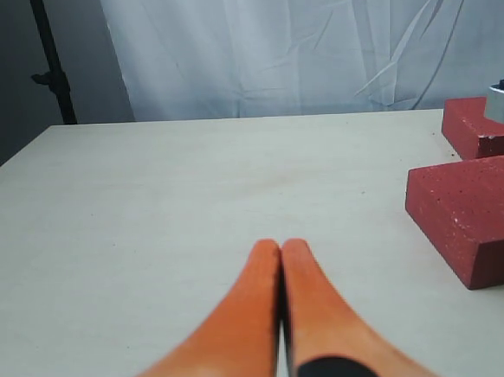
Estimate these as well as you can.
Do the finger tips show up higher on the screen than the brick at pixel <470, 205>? no
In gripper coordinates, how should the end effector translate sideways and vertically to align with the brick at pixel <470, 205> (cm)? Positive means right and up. 16.8, -9.7
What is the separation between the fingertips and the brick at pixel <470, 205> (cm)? 30.6
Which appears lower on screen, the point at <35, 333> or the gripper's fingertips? the point at <35, 333>
